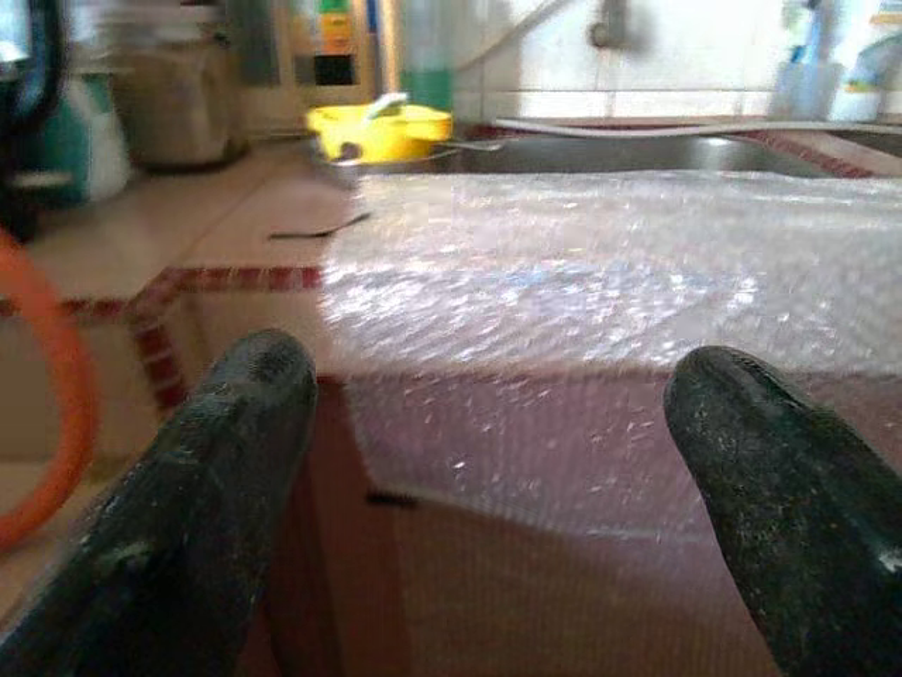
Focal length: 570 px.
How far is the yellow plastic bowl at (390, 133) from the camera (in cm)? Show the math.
Real size ≈ 12.1 cm
Edge pixels: (319, 133), (451, 133)
Size in pixels = 451 - 319 = 132 px
Depth = focal length * real size / size in pixels = 570 * 12.1 / 132 = 52.2 cm
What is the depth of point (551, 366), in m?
0.350
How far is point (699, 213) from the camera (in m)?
0.392
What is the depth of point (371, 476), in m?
0.447
